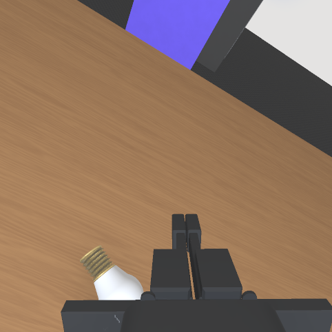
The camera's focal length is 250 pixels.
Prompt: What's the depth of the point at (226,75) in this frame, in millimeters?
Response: I'd say 2705 millimeters.

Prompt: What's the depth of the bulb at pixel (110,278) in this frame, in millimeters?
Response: I'd say 231 millimeters.

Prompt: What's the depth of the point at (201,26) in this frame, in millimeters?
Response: I'd say 1494 millimeters.

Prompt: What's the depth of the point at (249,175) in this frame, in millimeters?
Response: I'd say 470 millimeters.

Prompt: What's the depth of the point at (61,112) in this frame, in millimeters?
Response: I'd say 368 millimeters.

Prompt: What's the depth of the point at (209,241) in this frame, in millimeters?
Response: I'd say 346 millimeters.

